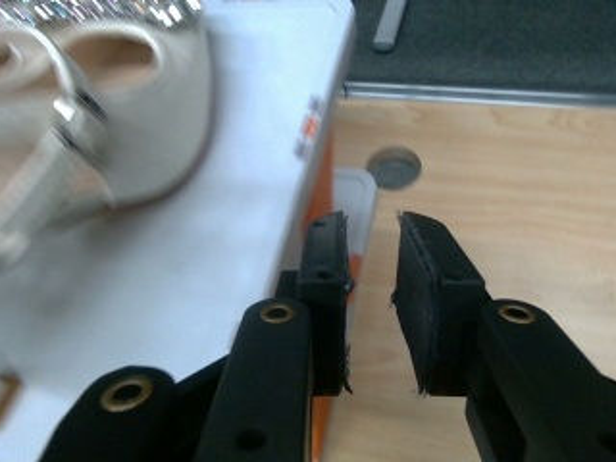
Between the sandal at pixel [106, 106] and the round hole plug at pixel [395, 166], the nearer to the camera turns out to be the sandal.
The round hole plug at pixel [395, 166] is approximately 4.3 centimeters in width.
